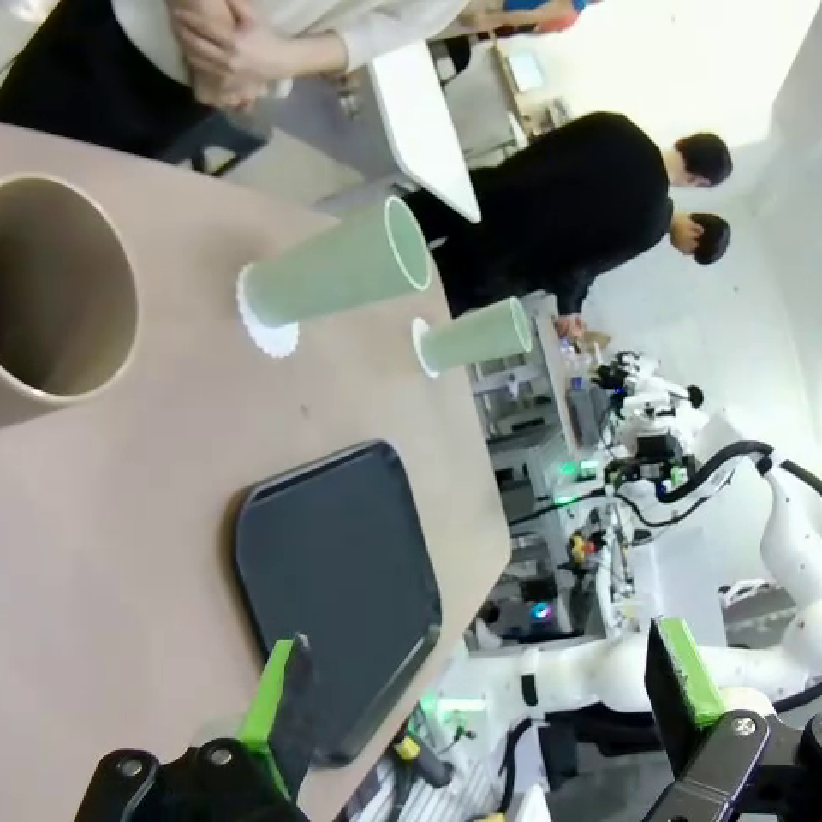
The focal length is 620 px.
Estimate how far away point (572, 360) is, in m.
2.537
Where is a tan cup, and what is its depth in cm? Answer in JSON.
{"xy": [21, 312], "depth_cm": 23.0}
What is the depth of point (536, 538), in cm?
249.1
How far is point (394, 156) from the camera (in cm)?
116.5
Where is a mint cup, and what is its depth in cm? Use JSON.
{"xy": [367, 261], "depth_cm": 51.1}
